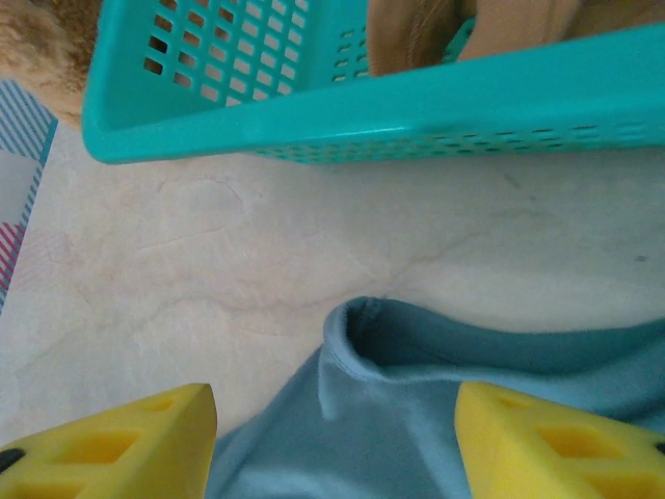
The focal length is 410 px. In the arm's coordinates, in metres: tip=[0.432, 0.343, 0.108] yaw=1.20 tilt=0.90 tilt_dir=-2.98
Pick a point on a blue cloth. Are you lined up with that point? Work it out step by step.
Blue cloth: pixel (358, 425)
Spot straight below the gripper: (451, 388)
Gap right in the image ≈ -0.047 m
Gap up in the image ≈ -0.017 m
Image right, in the arm's axes = (cos(yaw), sin(yaw)) = (cos(1.20), sin(1.20)) = (0.362, 0.932)
Image up, in the arm's axes = (-sin(yaw), cos(yaw)) = (-0.932, 0.362)
Move = gap right × image right + gap up × image up = -0.047 × (0.362, 0.932) + (-0.017) × (-0.932, 0.362) = (-0.001, -0.050) m
Goal = tip + move = (0.432, 0.343) + (-0.001, -0.050) = (0.431, 0.293) m
Distance to move = √((-0.001)² + (-0.050)²) = 0.050 m
Lined up (within 0.02 m)? 0.050 ≥ 0.02, so no
